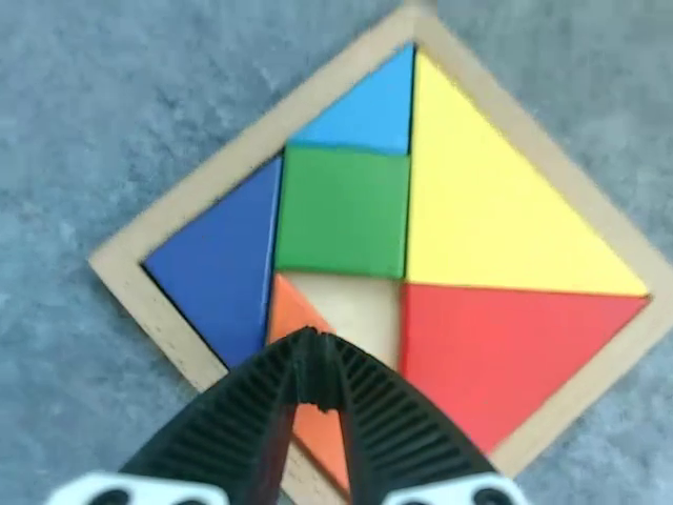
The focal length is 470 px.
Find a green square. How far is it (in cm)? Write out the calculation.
Position in the image: (341, 210)
Edge pixels: (280, 206), (407, 215)
Size in the image = √((407 - 280)² + (215 - 206)²) = 127 px
Physical size ≈ 3.5 cm
Depth = focal length × physical size / size in the image = 470 × 3.5 / 127 = 13.0 cm
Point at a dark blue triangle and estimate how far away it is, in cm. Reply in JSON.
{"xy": [216, 269], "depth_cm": 12.8}
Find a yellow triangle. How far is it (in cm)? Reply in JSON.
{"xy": [484, 210], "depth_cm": 13.4}
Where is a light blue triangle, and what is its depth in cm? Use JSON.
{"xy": [363, 112], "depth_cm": 13.5}
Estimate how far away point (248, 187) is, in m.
0.131
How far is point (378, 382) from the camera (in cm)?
10.4
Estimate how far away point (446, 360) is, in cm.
12.9
